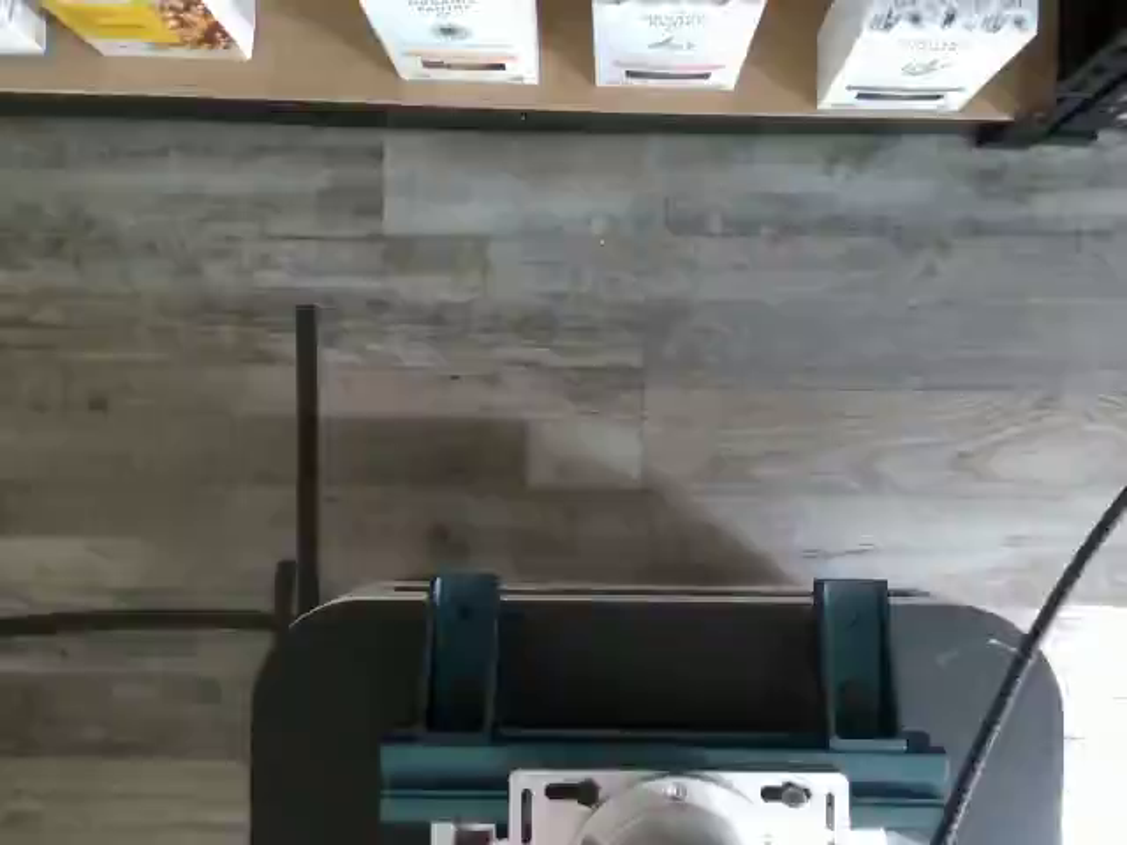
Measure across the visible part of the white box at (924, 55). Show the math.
Physical size ≈ 15.5 cm
Endpoints: (819, 55), (1015, 55)
Size in pixels = 1015 - 819 = 196 px
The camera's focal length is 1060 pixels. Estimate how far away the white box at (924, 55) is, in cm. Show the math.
Distance = focal length · physical size / size in pixels = 1060 · 15.5 / 196 = 83.8 cm
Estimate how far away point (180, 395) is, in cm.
100.0
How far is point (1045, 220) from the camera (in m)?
0.983
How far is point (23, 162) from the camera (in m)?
1.000
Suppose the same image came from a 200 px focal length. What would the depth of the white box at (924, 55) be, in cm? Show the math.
Distance = focal length · physical size / size in pixels = 200 · 15.5 / 196 = 15.8 cm
